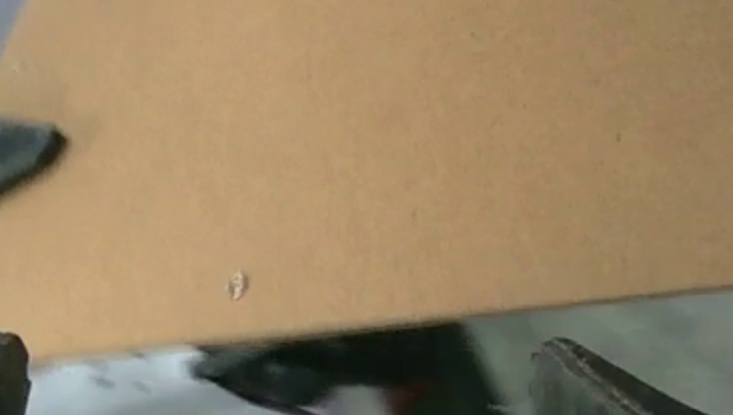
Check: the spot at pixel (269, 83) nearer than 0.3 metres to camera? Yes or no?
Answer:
Yes
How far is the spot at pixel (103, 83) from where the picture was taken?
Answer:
25.5 centimetres or so.
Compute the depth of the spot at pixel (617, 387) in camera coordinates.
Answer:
It's roughly 11.4 centimetres from the lens.
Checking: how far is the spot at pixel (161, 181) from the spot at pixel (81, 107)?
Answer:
Straight line: 5.5 centimetres.
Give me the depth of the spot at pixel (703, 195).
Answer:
I'd estimate 15.3 centimetres.
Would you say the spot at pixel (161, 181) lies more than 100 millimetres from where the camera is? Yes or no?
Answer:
Yes
